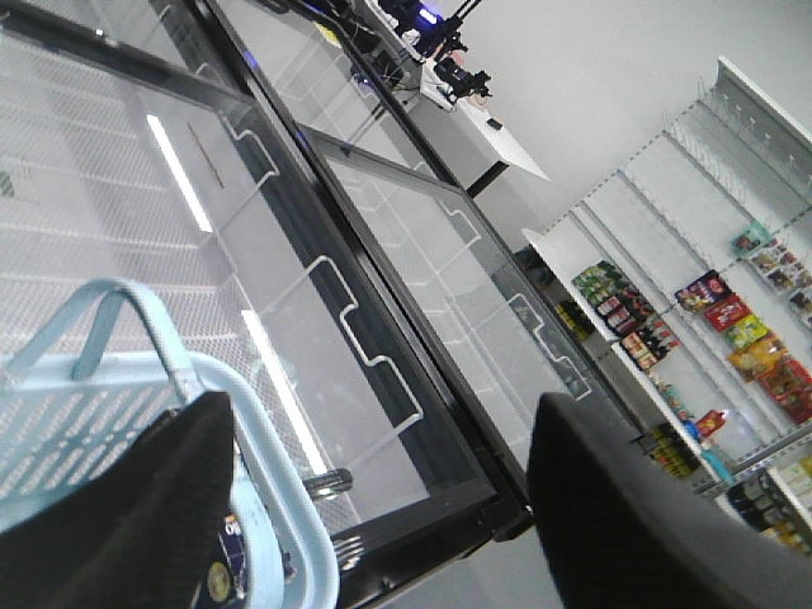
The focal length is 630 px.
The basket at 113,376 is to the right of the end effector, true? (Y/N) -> N
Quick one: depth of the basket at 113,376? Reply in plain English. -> The camera is 38.1 cm from the basket at 113,376.
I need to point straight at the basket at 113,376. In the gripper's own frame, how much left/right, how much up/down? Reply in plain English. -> The in-plane displacement from the gripper axis to the basket at 113,376 amounts to 16.4 cm to the left and 12.4 cm down.
